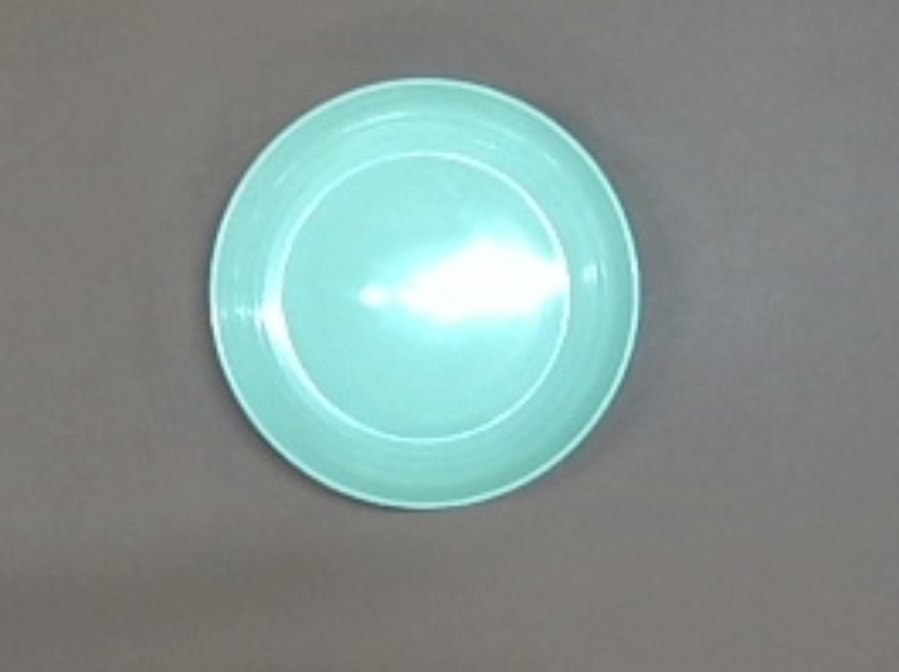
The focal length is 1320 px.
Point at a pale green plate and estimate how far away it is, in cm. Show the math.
Position in the image: (425, 276)
Edges: (424, 79), (424, 507)
Span in pixels = 507 - 79 = 428 px
Real span ~ 19.8 cm
Depth = focal length * real span / span in pixels = 1320 * 19.8 / 428 = 61.1 cm
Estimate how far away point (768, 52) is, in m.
0.624
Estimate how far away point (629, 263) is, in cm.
60.6
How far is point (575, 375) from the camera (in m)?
0.614
